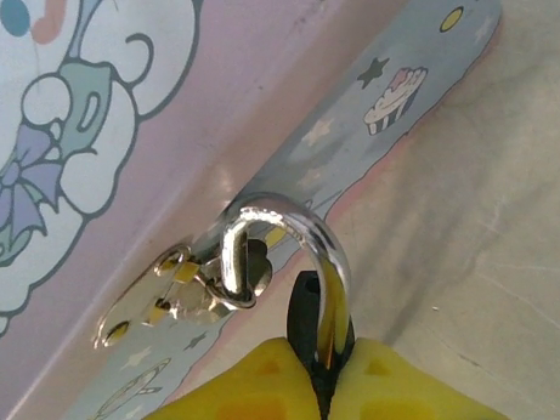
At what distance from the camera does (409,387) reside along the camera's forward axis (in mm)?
73

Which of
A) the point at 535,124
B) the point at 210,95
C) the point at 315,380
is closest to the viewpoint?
the point at 210,95

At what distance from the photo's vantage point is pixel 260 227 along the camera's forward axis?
0.08m

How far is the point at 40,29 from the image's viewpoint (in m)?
0.07

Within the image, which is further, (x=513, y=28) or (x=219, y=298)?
(x=513, y=28)

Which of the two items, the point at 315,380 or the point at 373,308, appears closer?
the point at 315,380

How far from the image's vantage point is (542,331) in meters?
0.11

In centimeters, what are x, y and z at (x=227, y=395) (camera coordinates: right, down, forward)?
(-0.8, 2.8, 7.4)

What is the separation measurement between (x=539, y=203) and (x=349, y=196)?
0.149 feet

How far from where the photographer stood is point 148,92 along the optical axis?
0.200 feet

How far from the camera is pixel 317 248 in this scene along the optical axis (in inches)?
2.94

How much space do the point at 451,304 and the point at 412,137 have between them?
0.04 metres

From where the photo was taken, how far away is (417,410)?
70 millimetres

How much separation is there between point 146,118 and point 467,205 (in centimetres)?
8.4

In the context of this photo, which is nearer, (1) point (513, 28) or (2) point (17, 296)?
(2) point (17, 296)

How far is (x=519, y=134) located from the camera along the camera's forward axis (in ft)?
0.36

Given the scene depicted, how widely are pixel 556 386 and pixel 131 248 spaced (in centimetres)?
10.0

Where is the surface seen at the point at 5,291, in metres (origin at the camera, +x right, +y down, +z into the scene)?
(-0.045, 0.013, 0.081)

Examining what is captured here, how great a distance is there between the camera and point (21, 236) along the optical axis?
0.08 metres

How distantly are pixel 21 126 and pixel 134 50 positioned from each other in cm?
2.9

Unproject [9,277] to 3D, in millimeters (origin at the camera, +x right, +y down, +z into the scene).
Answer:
(-44, 11, 81)

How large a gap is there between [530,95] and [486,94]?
10 millimetres

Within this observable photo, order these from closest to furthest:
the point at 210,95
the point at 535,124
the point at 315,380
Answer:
1. the point at 210,95
2. the point at 315,380
3. the point at 535,124
